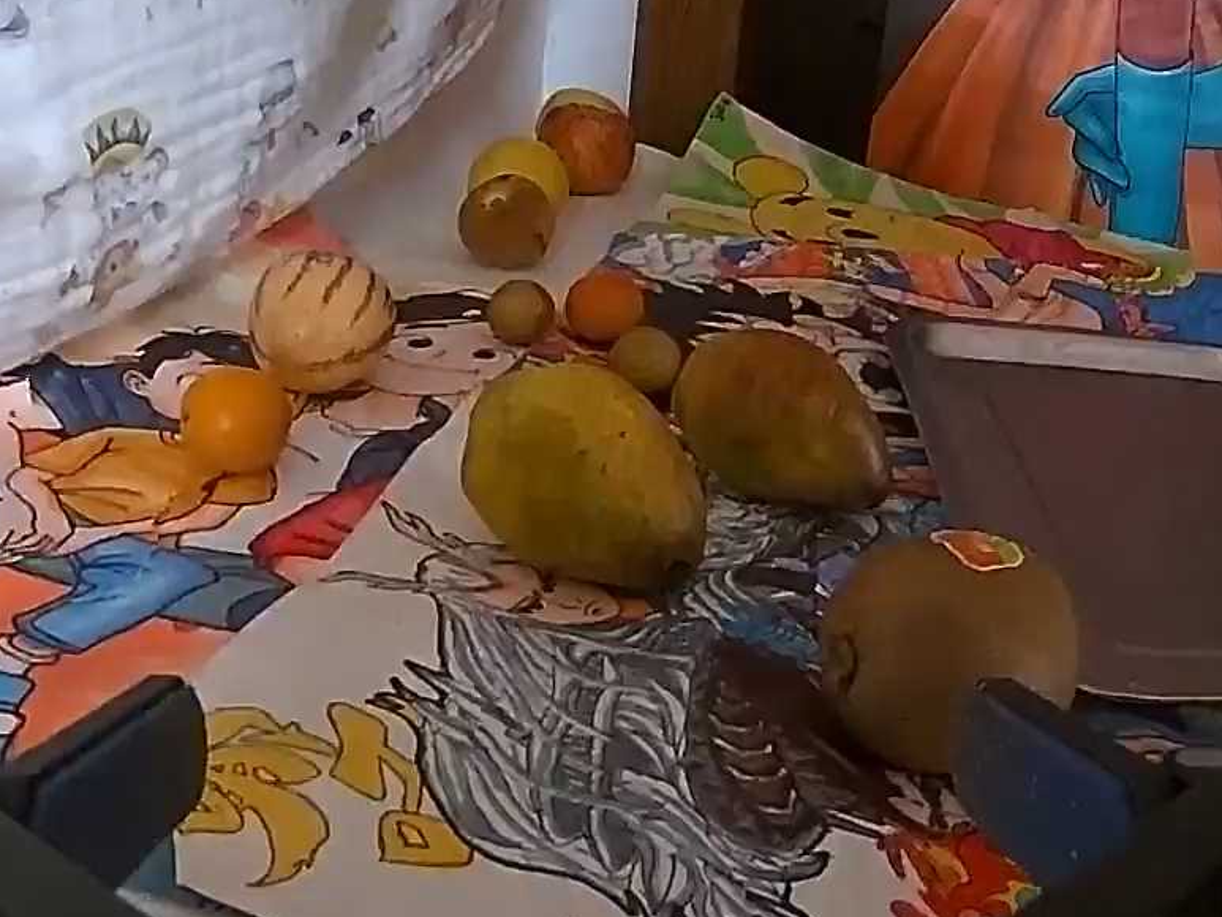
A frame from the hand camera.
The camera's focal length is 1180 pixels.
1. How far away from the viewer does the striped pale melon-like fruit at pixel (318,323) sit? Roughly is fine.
Close to 15 inches.
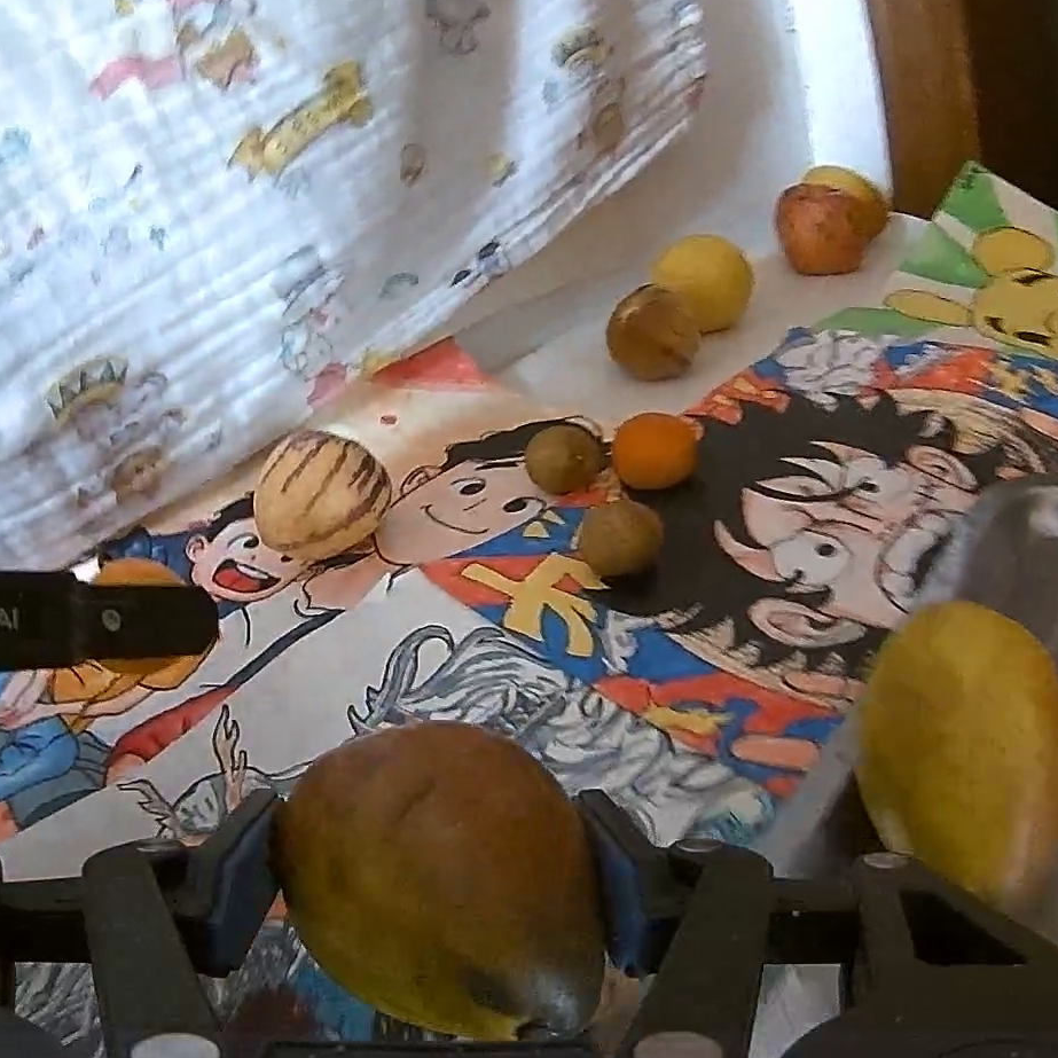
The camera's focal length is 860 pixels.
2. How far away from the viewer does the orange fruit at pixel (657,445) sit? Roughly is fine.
Close to 12 inches.
